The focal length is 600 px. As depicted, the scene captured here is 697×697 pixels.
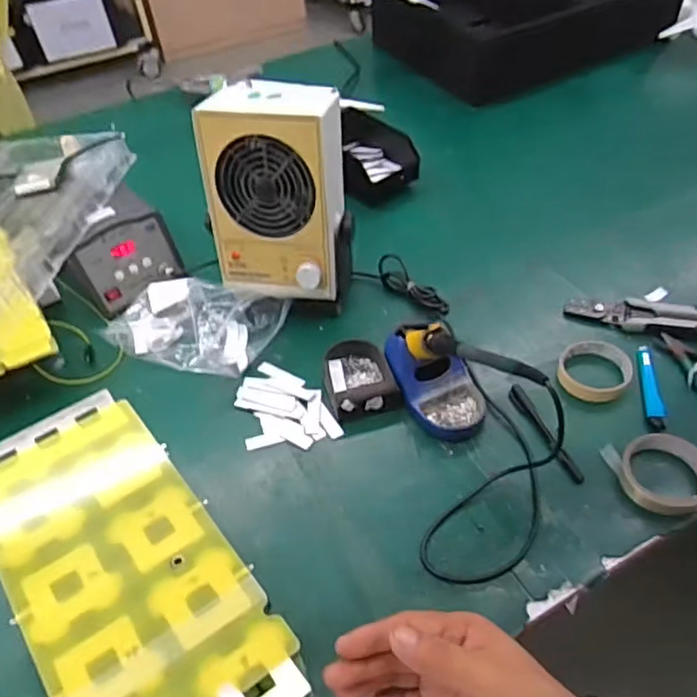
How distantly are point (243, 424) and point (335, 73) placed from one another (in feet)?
2.67

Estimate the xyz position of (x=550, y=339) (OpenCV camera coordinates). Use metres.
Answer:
(0.253, -0.010, 0.745)

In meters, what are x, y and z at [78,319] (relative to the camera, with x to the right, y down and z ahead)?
(-0.363, -0.036, 0.844)

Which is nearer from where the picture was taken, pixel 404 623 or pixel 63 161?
pixel 404 623

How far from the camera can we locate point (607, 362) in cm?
69.9

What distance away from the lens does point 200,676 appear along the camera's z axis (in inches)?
14.18

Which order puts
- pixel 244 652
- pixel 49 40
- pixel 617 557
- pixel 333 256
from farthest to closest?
pixel 49 40
pixel 333 256
pixel 617 557
pixel 244 652

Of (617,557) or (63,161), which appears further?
(63,161)

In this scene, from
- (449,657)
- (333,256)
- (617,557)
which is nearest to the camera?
(449,657)

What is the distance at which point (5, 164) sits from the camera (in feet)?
2.94

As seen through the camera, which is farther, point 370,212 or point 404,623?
point 370,212

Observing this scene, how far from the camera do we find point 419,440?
0.65m

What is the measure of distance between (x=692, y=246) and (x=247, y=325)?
35.62 inches

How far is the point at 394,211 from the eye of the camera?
0.98 m

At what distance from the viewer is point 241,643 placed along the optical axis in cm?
37.2

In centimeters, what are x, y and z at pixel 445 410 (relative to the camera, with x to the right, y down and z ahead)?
(10.9, 7.0, 66.2)

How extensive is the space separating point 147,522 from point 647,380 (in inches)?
21.63

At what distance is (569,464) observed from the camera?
60.3 cm

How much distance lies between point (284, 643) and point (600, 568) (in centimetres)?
31.6

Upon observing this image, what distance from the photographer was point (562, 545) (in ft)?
1.81

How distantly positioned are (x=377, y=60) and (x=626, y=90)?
0.52 m

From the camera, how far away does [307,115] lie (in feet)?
2.12

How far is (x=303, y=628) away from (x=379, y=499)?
0.15 m
